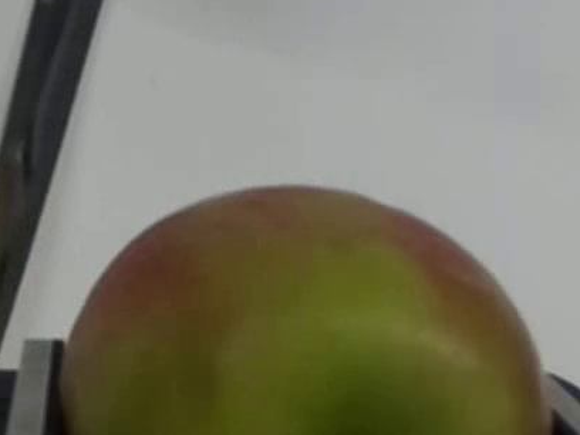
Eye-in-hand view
**Please tell me the depth of the apple at 299,374 as seen from the camera.**
about 12.8cm

**distance camera pixel 321,255**
about 13.4cm

**What is the range offset of pixel 39,103 behind pixel 185,296?**
about 10.0cm

**What's the camera's distance to pixel 530,395?**
about 14.2cm

**how far pixel 491,47 from the apple at 299,374**
about 15.9cm

**What distance separates pixel 491,47 from the camera?**
about 26.6cm

**Is the gap between the camera and pixel 395,316 smaller than 9cm? Answer yes or no.**
no

